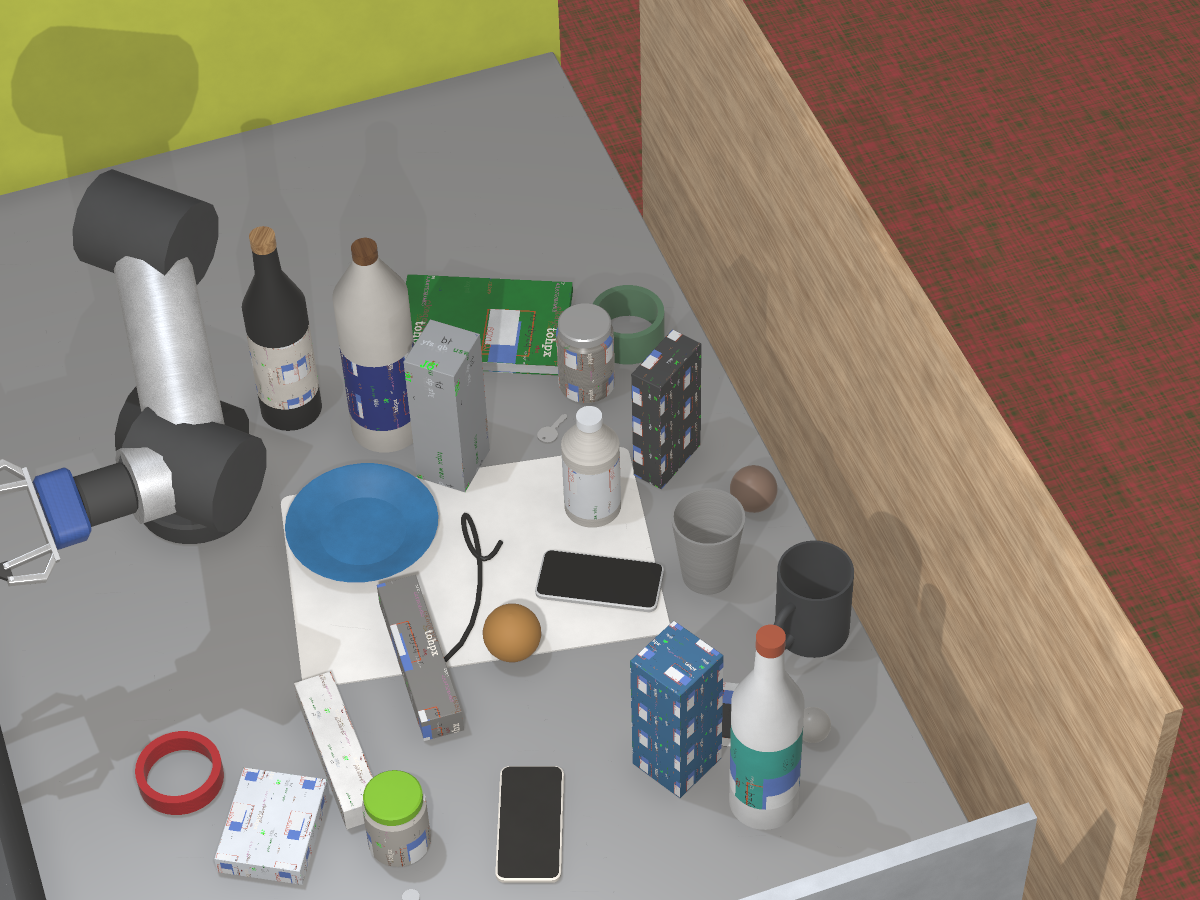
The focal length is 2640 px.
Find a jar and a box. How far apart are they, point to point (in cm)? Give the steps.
Jar: pixel (585, 353), depth ≈ 318.6 cm
Box: pixel (676, 708), depth ≈ 275.8 cm
Difference in the image plane ≈ 39.9 cm
Depth difference = 318.6 - 275.8 = 42.8 cm
Straight-line distance = √(difference in the image plane² + depth difference²) = √(39.9² + 42.8²) = 58.5 cm
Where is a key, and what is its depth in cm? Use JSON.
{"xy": [551, 431], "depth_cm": 322.9}
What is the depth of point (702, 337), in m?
3.33
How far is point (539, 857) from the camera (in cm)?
283.1
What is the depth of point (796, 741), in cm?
275.2
